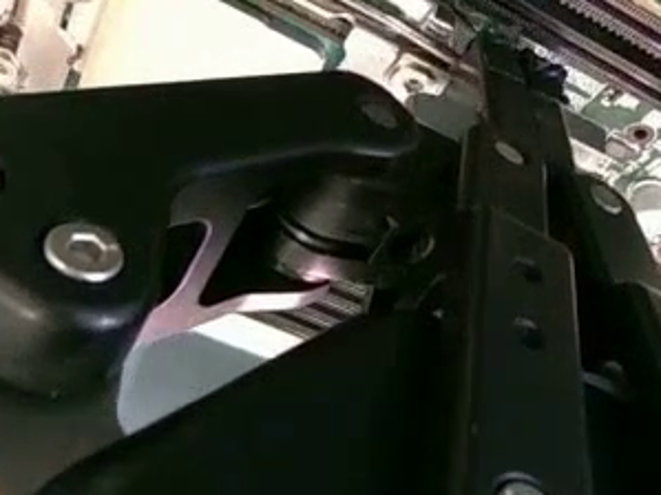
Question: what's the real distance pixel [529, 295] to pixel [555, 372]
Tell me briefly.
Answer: ~10 millimetres

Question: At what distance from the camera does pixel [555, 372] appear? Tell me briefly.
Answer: Maybe 79 millimetres.

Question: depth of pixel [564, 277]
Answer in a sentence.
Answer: It's about 92 millimetres away.

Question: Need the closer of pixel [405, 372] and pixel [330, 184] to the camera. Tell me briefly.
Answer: pixel [405, 372]

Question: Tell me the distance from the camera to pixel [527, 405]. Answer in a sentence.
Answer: It's 73 millimetres away.

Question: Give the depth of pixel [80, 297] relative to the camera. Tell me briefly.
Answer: Looks like 73 millimetres.

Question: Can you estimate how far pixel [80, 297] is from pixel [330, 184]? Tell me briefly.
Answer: Estimated: 41 millimetres.

